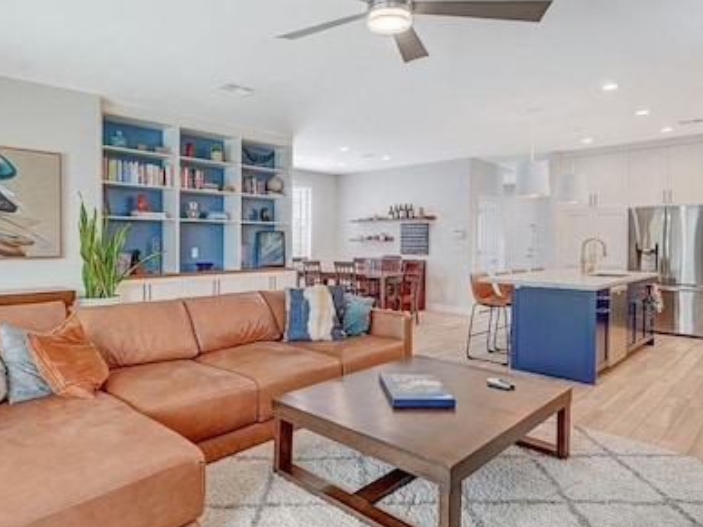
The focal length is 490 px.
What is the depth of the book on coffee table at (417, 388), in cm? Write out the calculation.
Endpoints: (382, 390), (448, 391)
True size: about 31.0 cm
Size in pixels = sqrt((448 - 382)^2 + (391 - 390)^2) = 66 px
Distance from the camera = focal length * true size / size in pixels = 490 * 31.0 / 66 = 230.2 cm
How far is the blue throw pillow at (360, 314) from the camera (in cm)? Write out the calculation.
Endpoints: (354, 293), (354, 336)
True size: about 33.2 cm
Size in pixels = 336 - 293 = 43 px
Distance from the camera = focal length * true size / size in pixels = 490 * 33.2 / 43 = 378.3 cm
